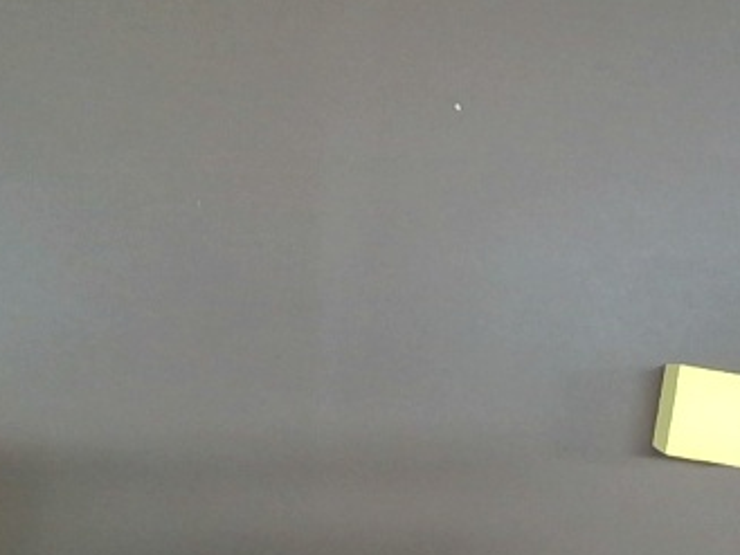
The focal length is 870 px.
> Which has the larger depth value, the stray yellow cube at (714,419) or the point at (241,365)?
It's the point at (241,365).
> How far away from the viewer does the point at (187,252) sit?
Somewhere near 68.9 centimeters.
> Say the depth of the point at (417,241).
Approximately 65.9 centimeters.
